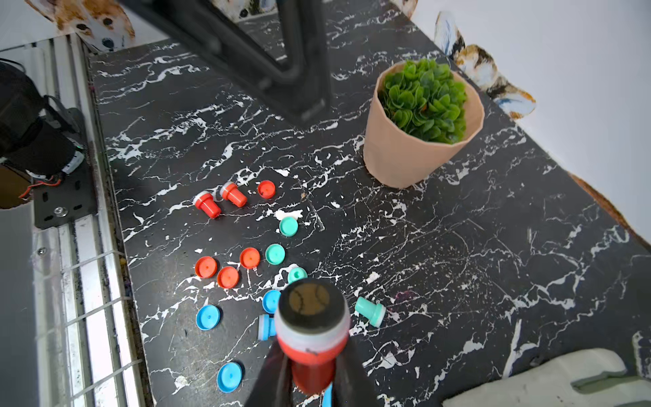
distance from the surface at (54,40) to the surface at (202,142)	16.6 inches
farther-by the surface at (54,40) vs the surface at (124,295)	6.9 inches
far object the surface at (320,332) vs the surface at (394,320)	The surface at (394,320)
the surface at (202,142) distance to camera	15.0 inches
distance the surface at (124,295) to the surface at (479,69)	29.1 inches
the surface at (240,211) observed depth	13.3 inches
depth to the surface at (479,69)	19.4 inches
